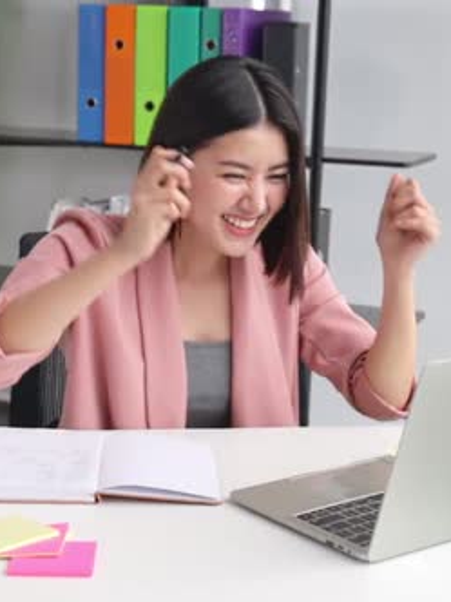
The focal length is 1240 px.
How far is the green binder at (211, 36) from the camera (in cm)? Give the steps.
Endpoints: (211, 7), (211, 57)
Physical span ≈ 11.7 cm
Span in the image = 57 - 7 = 50 px
Distance from the camera = focal length · physical span / span in the image = 1240 · 11.7 / 50 = 290.2 cm
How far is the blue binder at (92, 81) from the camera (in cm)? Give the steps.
Endpoints: (91, 3), (90, 141)
Physical span ≈ 33.4 cm
Span in the image = √((91 - 90)² + (141 - 3)²) = 138 px
Distance from the camera = focal length · physical span / span in the image = 1240 · 33.4 / 138 = 300.1 cm
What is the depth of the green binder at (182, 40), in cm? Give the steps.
Endpoints: (173, 6), (172, 85)
Physical span ≈ 18.6 cm
Span in the image = √((173 - 172)² + (85 - 6)²) = 79 px
Distance from the camera = focal length · physical span / span in the image = 1240 · 18.6 / 79 = 291.9 cm
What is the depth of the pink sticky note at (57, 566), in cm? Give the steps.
Endpoints: (7, 561), (95, 561)
Physical span ≈ 8.1 cm
Span in the image = 95 - 7 = 88 px
Distance from the camera = focal length · physical span / span in the image = 1240 · 8.1 / 88 = 114.1 cm
